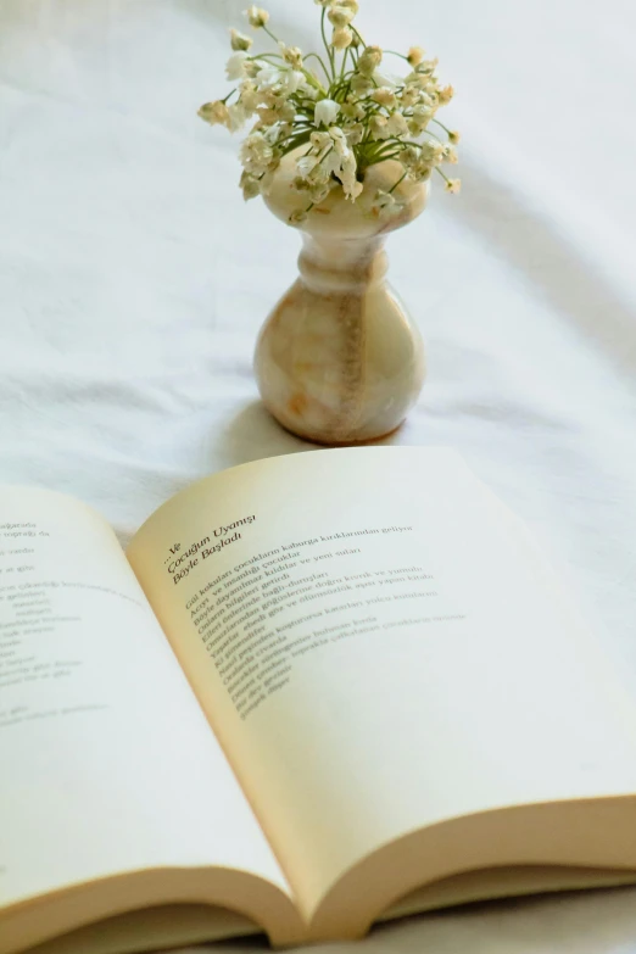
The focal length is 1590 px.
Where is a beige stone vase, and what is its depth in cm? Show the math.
Pixel: (342, 318)
Edge pixels: (333, 442), (372, 167)
Span in the image = √((372 - 333)² + (442 - 167)²) = 278 px
Actual span ≈ 10.6 cm
Depth = focal length × actual span / span in the image = 1590 × 10.6 / 278 = 60.6 cm
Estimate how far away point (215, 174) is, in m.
0.829
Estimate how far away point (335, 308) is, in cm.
60.1
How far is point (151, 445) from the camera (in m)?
0.645
